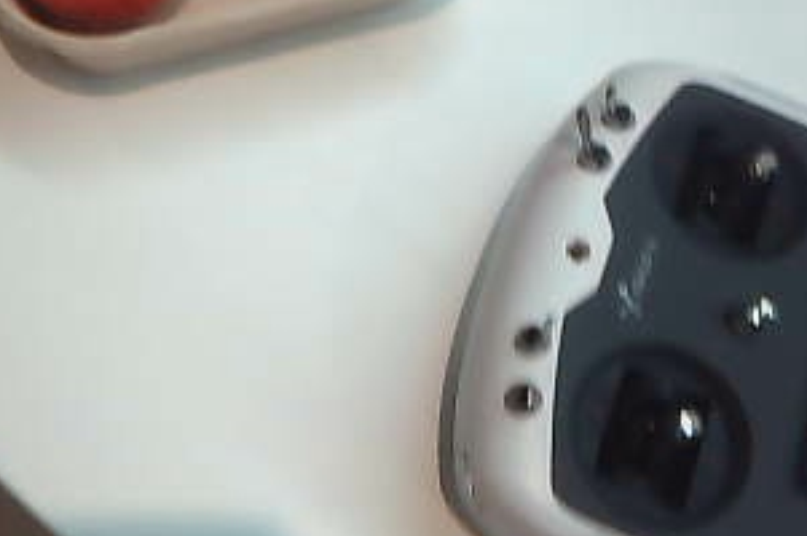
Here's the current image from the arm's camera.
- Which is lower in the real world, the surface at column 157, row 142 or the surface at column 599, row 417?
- the surface at column 157, row 142
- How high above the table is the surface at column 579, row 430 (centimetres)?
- roughly 5.8 cm
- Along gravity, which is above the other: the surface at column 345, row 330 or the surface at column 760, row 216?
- the surface at column 760, row 216
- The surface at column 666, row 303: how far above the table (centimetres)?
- roughly 5.8 cm
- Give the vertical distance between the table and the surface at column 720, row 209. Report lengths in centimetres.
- roughly 5.6 cm
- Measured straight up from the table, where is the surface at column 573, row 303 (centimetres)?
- roughly 5.9 cm
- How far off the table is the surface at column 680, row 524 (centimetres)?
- roughly 5.3 cm
